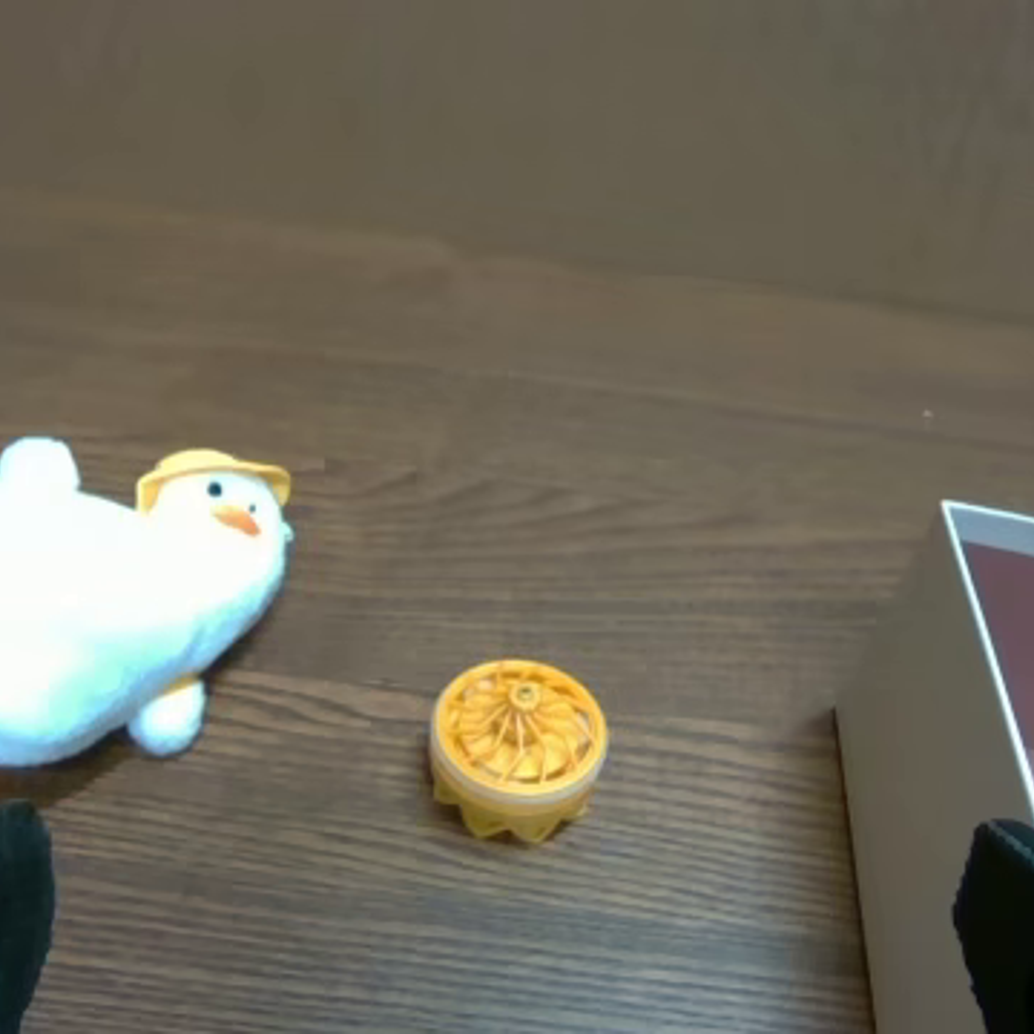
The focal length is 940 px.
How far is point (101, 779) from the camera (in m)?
0.27
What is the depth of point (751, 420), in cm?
47.2
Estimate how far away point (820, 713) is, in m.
0.32
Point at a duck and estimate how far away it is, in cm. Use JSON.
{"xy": [38, 607], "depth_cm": 23.6}
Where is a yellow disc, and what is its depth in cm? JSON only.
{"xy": [518, 719], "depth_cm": 27.5}
